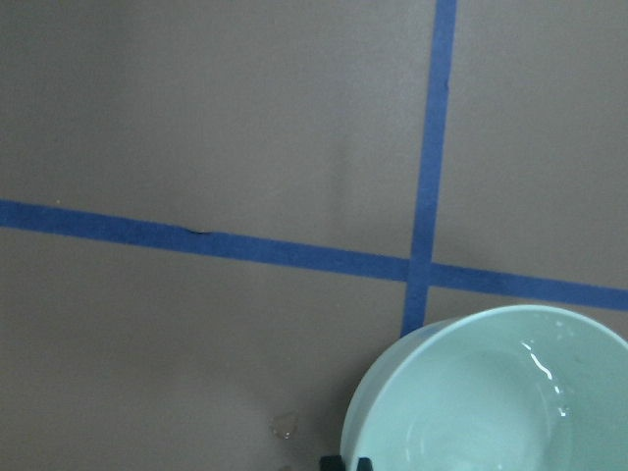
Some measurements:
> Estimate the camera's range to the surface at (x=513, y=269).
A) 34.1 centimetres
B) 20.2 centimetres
B
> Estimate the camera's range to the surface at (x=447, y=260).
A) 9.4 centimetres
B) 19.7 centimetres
B
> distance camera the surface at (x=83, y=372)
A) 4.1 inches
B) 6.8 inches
B
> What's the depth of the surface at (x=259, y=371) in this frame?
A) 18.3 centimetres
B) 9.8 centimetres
A
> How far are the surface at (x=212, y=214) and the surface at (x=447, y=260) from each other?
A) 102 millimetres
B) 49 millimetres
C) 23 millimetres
A
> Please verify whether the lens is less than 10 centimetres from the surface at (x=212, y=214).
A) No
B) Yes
A
